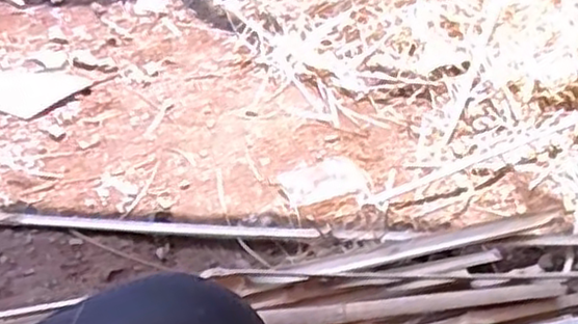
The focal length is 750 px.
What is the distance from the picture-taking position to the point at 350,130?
47.63 inches

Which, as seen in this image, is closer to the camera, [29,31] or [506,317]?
[506,317]

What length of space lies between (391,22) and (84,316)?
3.160ft

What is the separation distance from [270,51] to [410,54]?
23.7cm

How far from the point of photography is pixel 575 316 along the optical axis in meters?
0.931

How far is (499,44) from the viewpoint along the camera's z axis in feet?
4.171

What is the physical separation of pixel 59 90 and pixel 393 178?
1.788 feet

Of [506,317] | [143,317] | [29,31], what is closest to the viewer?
[143,317]

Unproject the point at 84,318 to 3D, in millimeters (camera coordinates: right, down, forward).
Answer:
(-125, 97, 461)

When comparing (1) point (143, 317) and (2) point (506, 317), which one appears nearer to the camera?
(1) point (143, 317)

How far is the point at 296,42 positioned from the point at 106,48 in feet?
1.055

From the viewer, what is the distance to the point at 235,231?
1.038 metres

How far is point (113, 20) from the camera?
1.380 m

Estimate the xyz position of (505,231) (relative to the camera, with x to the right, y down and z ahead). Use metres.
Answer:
(0.301, 0.096, 1.026)

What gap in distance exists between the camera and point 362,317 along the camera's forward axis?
0.922m

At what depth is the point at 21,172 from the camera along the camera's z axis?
1.104 metres

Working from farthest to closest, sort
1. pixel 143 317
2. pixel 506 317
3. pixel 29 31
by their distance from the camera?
pixel 29 31
pixel 506 317
pixel 143 317

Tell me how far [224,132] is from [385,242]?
1.080ft

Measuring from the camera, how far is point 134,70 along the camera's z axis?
4.225 ft

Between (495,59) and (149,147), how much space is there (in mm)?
581

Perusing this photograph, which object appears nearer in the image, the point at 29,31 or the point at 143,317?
the point at 143,317

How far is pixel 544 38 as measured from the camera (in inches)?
50.23

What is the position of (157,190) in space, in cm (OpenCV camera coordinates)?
(-18.8, 4.4, 109.8)
